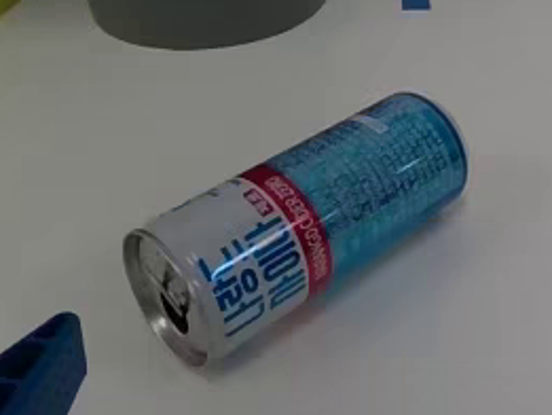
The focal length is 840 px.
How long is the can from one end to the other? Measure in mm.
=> About 139 millimeters
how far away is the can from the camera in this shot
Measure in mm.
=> About 266 millimeters
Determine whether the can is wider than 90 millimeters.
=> No
